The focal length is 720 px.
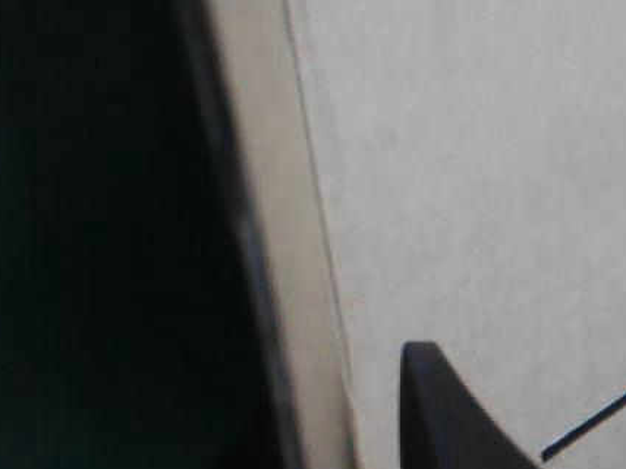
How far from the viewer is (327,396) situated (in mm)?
100

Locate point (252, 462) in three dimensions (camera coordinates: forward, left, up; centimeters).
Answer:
(8.4, 0.7, -2.6)

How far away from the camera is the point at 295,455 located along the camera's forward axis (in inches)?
3.38

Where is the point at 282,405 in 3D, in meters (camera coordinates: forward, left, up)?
(0.097, 0.004, -0.023)

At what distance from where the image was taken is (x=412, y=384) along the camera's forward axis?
10.1 cm

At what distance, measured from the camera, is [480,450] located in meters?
0.083

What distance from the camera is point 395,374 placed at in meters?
0.198

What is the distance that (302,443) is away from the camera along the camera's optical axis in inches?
3.47

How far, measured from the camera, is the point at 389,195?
7.31 inches

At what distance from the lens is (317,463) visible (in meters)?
0.089

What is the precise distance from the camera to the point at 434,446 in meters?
0.085
